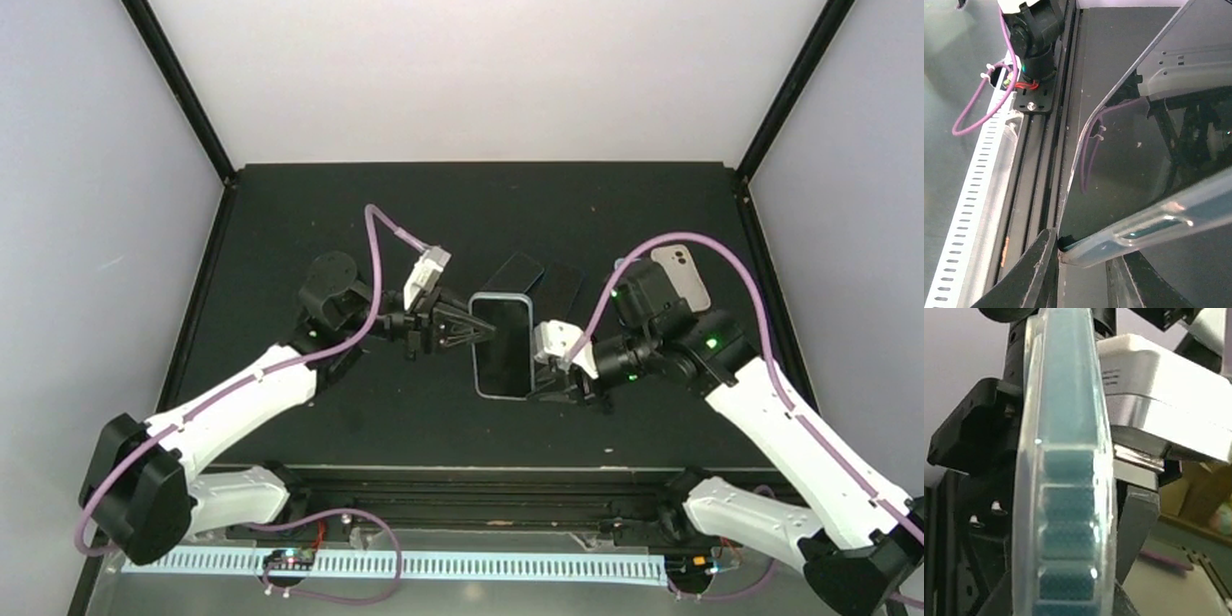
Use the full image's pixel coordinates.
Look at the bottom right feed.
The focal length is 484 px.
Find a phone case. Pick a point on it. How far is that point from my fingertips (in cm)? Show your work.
Where the fingertips would meet: pixel (1058, 597), depth ≈ 9.6 cm
Phone case: pixel (1060, 540), depth ≈ 5.7 cm
Forward = object depth - fingertip depth = 5.7 - 9.6 = -3.9 cm
Right of the fingertips ≈ 0.0 cm
Down from the fingertips ≈ -2.0 cm
Total distance = √(forward² + right² + down²) = √((-3.9)² + 0.0² + (-2.0)²) = 4.4 cm
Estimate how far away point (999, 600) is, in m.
0.078
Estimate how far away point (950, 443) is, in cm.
20.2
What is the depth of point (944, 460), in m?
0.210
